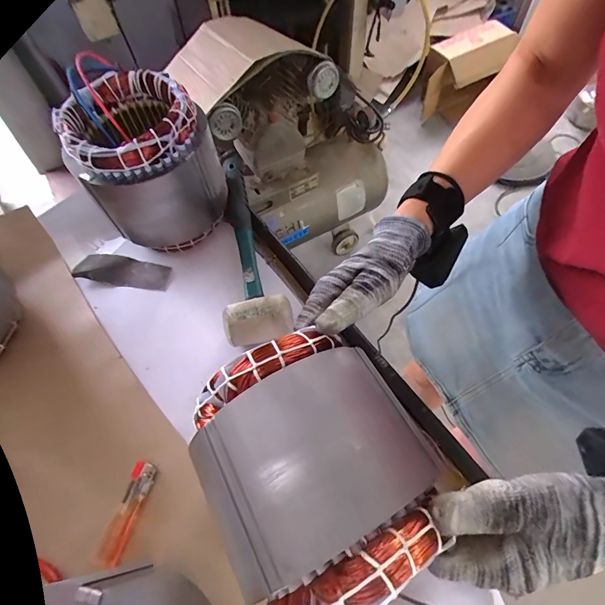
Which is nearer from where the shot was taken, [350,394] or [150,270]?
[350,394]

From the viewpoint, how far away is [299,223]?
3.719 feet

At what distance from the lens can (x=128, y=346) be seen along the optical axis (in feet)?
1.357

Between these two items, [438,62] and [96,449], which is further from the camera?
[438,62]

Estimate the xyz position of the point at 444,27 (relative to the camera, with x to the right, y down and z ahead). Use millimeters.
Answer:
(749, -1447, 1907)

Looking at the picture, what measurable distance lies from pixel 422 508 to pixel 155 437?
10.58 inches

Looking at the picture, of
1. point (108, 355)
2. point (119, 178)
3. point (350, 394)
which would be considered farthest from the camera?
point (108, 355)

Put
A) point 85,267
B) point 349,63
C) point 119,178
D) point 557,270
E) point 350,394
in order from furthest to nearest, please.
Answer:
point 349,63 → point 85,267 → point 119,178 → point 557,270 → point 350,394

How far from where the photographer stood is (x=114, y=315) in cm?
43.6

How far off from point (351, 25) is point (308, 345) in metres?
1.423

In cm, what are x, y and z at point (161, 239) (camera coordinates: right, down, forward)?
(-17.4, -7.8, 44.9)

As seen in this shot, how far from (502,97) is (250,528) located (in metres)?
0.384

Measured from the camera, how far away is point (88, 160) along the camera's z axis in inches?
13.49

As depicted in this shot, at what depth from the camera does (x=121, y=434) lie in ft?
1.232

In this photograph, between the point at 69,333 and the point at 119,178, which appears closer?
the point at 119,178

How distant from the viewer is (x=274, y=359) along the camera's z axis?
24.7 centimetres

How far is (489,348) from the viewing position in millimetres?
441

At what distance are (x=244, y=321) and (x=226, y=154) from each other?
842mm

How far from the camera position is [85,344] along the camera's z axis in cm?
41.9

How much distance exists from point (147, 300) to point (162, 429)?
158 millimetres

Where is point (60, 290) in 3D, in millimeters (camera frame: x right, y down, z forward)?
(-308, -16, 460)

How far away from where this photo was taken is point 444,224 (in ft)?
1.077

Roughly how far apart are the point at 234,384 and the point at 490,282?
345 mm
